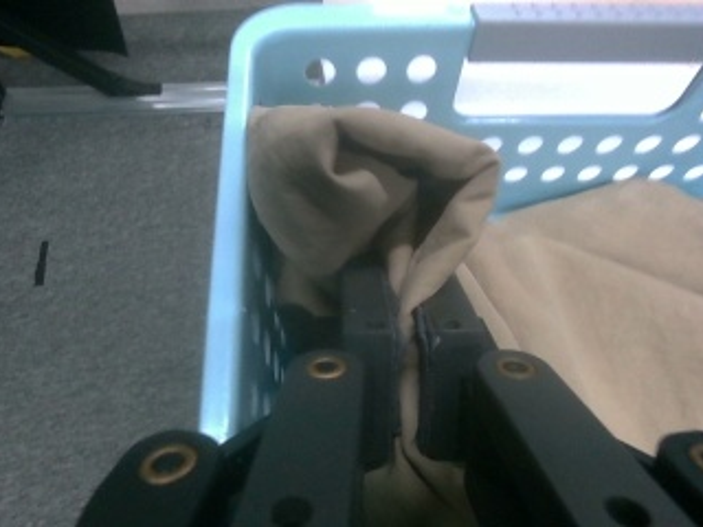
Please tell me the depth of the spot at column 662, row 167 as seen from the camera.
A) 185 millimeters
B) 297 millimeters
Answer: A
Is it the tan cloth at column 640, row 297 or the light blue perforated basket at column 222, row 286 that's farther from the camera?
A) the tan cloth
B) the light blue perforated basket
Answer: A
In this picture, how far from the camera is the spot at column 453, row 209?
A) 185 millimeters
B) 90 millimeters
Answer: B
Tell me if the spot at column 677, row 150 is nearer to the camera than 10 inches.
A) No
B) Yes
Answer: B
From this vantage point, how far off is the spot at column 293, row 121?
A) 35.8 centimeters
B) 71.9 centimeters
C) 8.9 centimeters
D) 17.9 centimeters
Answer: C
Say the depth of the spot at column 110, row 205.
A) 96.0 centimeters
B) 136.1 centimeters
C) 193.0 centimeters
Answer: A
